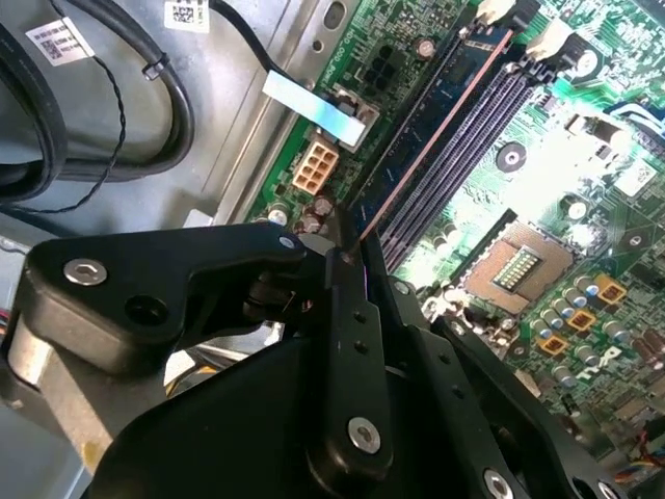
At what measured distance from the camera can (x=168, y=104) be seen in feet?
0.533

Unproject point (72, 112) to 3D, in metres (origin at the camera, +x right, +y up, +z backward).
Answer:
(-0.103, 0.054, -0.162)

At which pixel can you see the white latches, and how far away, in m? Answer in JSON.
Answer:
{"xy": [550, 43], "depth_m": 0.126}

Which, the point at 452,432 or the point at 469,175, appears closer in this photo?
the point at 452,432

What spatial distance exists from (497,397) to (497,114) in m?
0.100

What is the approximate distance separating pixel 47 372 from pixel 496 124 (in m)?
0.151

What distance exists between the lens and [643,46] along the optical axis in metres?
0.143

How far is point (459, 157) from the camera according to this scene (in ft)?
0.511

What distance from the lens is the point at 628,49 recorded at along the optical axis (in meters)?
0.144

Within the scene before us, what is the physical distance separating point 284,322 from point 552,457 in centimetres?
6.7

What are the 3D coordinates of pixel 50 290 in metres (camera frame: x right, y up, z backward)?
(-0.043, -0.006, -0.062)

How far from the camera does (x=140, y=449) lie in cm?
5.4

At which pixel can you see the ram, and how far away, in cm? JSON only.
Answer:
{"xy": [431, 115], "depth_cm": 13.7}

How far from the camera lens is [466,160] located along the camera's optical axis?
156 mm

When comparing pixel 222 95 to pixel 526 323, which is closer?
pixel 222 95

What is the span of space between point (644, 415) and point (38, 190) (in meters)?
0.312

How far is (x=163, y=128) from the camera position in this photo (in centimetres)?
16.7

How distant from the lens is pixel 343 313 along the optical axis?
0.093 m

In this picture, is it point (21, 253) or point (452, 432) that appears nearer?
point (452, 432)
